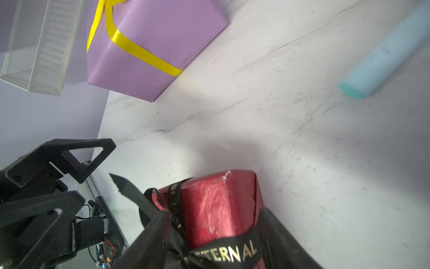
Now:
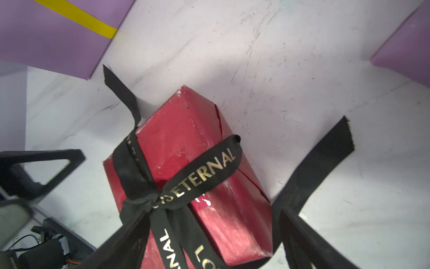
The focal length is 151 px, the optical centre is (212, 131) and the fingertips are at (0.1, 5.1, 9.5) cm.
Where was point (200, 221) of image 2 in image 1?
out of view
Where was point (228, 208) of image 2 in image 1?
out of view
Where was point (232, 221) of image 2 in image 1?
out of view
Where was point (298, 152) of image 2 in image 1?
[329, 257]
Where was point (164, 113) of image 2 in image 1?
[208, 187]
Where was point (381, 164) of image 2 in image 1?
out of view
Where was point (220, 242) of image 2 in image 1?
out of view
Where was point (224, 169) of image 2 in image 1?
[241, 263]
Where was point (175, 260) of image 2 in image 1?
out of view
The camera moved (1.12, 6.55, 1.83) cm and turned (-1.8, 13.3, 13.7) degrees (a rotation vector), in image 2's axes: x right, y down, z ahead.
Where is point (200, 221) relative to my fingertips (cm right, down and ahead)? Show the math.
Same point in image 1: out of view, so can't triangulate
Depth by eye ≈ 12.0 cm
Right of the camera ≈ -0.9 cm
Down from the camera ≈ 6.7 cm
From the fingertips = (right, down, depth) − fingertips = (-0.9, 6.7, 12.0) − (0.1, 5.1, 9.5) = (-1.0, 1.6, 2.5) cm
Would the fingertips close on that exact spot? no
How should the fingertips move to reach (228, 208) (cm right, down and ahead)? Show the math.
Same point in image 1: out of view, so can't triangulate
Depth by eye ≈ 11.1 cm
Right of the camera ≈ 1.2 cm
Down from the camera ≈ 5.3 cm
From the fingertips = (right, down, depth) − fingertips = (1.2, 5.3, 11.1) − (0.1, 5.1, 9.5) = (1.1, 0.2, 1.6) cm
Would the fingertips close on that exact spot? maybe
